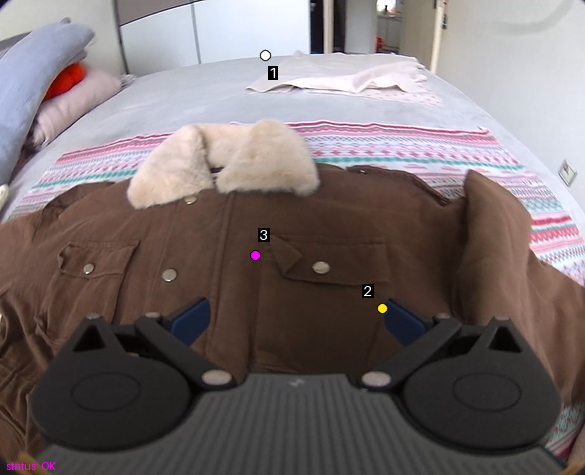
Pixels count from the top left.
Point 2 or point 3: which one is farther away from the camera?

point 3

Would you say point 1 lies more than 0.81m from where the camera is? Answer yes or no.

yes

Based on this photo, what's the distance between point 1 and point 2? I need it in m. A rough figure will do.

2.02

